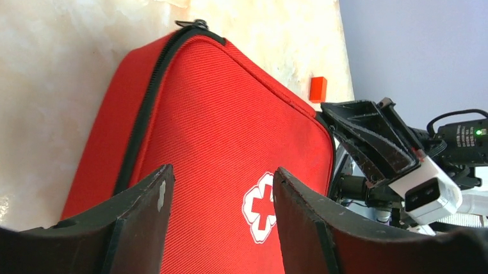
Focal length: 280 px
The red fabric at (x=234, y=128) — depth, in cm? No need to be exact. Number only.
24

How far is the red fabric at (x=234, y=128) displaced sideways from the gripper fingers, in cm? No need to be exact.
1 right

